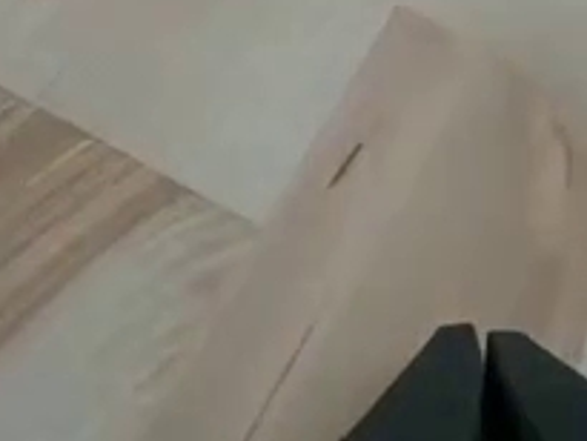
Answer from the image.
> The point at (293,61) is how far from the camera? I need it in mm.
That's 128 mm.
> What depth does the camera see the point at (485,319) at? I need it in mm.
Maybe 115 mm.
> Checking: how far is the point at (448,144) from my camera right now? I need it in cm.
Close to 12.7 cm.
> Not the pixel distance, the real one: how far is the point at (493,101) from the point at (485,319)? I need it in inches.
~1.4 in
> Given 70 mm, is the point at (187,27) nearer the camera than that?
no
